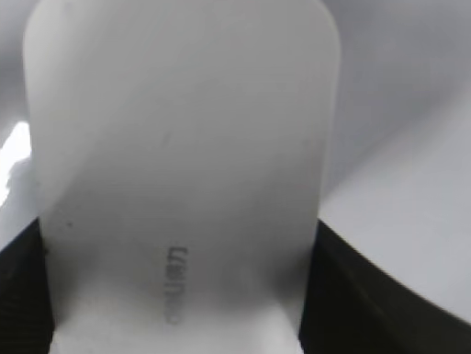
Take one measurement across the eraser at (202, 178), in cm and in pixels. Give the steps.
Physical span ~ 6.0 cm
Endpoints: (35, 178), (321, 178)
Span in the image = 321 - 35 = 286 px
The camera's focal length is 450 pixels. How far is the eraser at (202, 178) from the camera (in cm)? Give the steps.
Distance = focal length * physical span / span in the image = 450 * 6.0 / 286 = 9.4 cm
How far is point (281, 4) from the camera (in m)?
0.082
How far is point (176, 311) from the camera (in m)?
0.106
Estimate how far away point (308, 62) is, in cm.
8.5
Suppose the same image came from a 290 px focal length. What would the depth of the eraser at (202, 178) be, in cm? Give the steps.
Distance = focal length * physical span / span in the image = 290 * 6.0 / 286 = 6.1 cm
